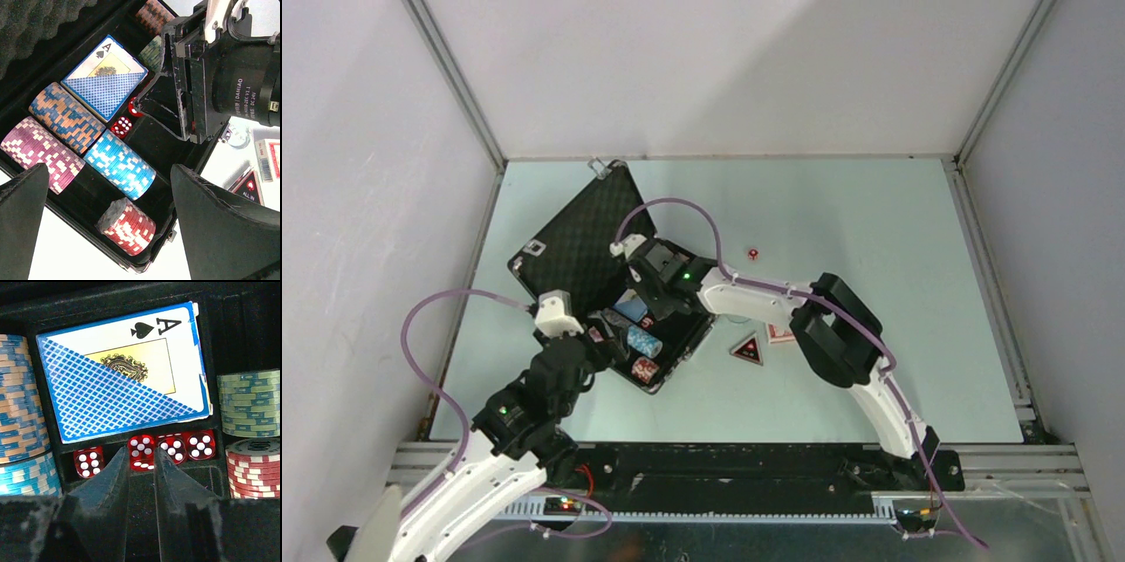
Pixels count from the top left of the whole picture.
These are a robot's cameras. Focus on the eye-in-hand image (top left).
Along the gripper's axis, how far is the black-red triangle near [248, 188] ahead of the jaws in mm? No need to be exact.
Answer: 88
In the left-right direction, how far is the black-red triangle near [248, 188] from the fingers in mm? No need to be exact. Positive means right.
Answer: +196
